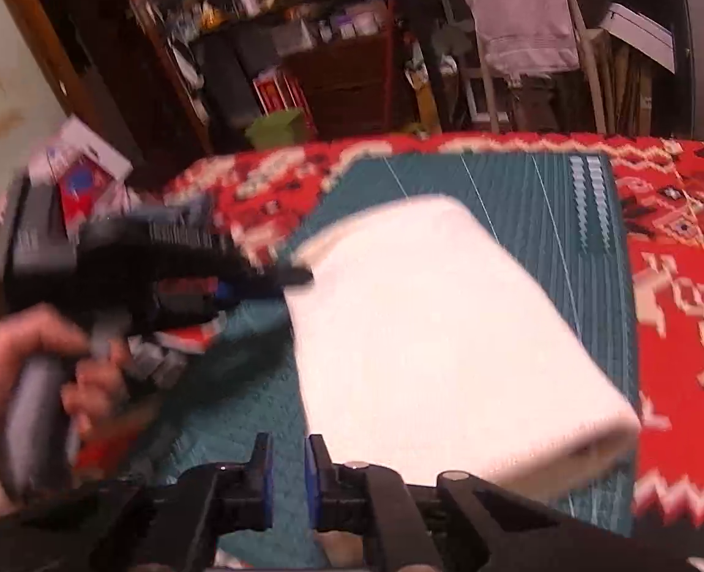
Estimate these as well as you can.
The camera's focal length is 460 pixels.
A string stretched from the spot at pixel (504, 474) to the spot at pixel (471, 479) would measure 92 millimeters.
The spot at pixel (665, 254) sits 288 millimeters from the camera.
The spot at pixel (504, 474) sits 163 millimeters from the camera.
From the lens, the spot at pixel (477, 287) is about 244 millimeters away.
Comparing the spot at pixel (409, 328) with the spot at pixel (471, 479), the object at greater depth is the spot at pixel (409, 328).
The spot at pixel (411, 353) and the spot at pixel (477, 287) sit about 56 millimeters from each other.
